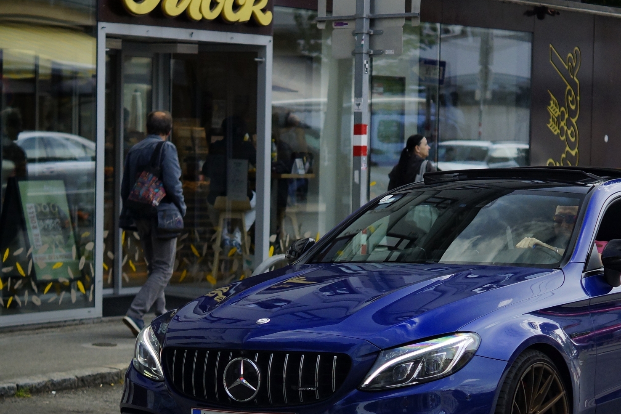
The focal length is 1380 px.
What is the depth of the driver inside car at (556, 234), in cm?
679.3
